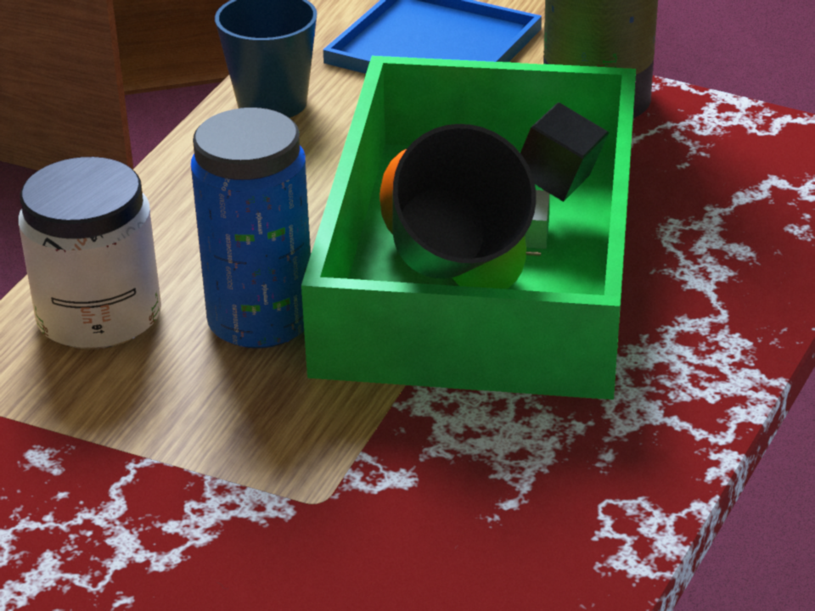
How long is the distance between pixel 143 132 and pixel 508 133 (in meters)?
1.475

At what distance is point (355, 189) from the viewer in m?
1.286

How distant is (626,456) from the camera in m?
1.132

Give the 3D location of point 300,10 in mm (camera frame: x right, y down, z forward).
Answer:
(-86, -236, 1465)

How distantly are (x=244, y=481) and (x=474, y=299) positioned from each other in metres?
0.182

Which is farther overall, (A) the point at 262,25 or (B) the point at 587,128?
(A) the point at 262,25

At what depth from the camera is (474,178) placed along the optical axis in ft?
3.942

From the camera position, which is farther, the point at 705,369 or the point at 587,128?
the point at 587,128

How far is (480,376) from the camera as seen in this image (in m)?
1.179

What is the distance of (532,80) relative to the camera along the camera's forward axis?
1376mm

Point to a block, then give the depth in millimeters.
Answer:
(562, 150), 1278 millimeters

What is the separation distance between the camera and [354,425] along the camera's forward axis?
116.0cm

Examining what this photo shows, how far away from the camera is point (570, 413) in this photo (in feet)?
3.825

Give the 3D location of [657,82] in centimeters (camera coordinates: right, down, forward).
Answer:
(20.5, -18.3, 150.3)

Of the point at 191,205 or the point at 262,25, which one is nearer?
the point at 191,205

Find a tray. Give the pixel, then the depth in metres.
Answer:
(433, 32), 1.572 metres

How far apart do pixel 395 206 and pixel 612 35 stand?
35.1 centimetres

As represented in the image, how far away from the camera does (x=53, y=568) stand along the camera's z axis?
3.483ft

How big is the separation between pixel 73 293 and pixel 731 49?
1.970 metres
